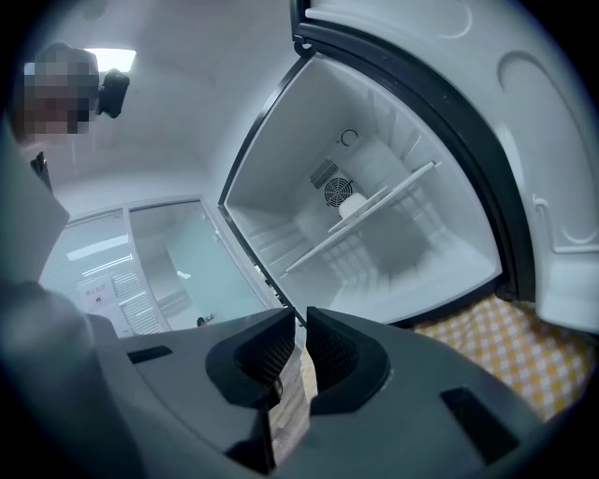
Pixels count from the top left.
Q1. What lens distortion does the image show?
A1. Strong fisheye distortion

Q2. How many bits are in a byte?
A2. Eight bits

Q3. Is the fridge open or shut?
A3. The fridge is open.

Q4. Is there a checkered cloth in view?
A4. Yes, a yellow and white checkered cloth is on the right.

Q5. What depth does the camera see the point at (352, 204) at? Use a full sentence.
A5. The image puts the point at (352, 204) at a depth of 0.267 m.

